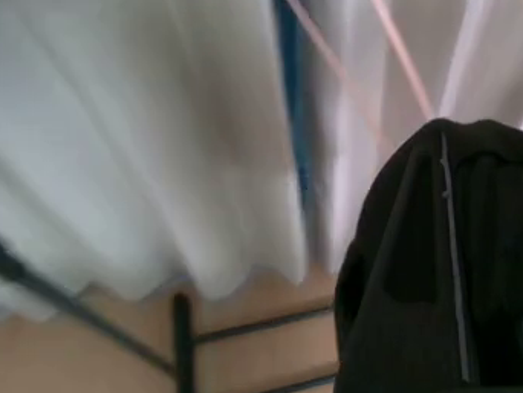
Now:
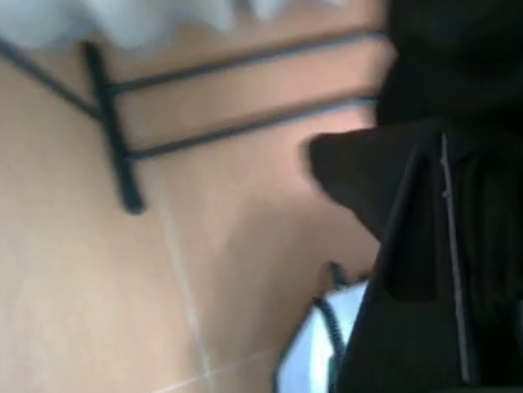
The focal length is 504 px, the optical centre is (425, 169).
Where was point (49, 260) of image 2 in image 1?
out of view
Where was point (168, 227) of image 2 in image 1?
out of view
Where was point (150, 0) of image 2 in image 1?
[240, 262]
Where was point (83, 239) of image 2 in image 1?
out of view
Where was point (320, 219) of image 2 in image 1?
out of view
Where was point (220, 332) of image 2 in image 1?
out of view
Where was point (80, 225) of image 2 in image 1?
out of view
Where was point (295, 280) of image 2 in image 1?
out of view
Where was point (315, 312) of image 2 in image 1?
out of view
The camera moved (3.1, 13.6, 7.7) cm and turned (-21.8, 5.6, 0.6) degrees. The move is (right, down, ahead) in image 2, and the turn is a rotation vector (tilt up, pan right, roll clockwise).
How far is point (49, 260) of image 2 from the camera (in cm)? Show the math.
Same point in image 1: out of view, so can't triangulate
Estimated depth: about 101.5 cm
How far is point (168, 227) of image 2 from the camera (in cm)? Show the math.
Same point in image 1: out of view, so can't triangulate
Estimated depth: about 108.6 cm
